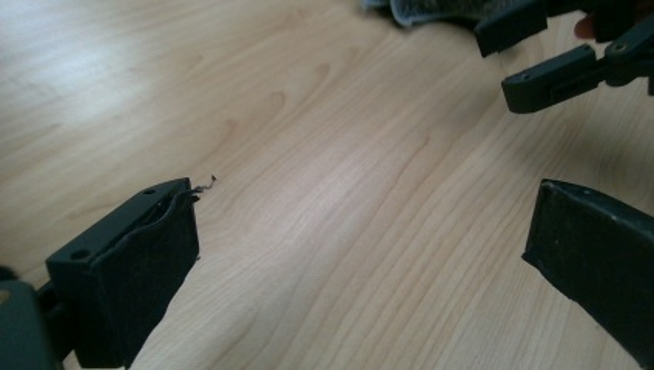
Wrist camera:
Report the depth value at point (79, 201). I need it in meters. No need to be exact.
It's roughly 0.16m from the lens.
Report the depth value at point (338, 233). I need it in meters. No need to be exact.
It's roughly 0.18m from the lens.
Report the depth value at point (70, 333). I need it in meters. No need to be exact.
It's roughly 0.06m from the lens.
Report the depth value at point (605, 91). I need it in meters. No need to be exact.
It's roughly 0.30m from the lens.
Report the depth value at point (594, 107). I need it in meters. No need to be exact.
It's roughly 0.29m from the lens.
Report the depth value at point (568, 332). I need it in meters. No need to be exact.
It's roughly 0.17m from the lens.
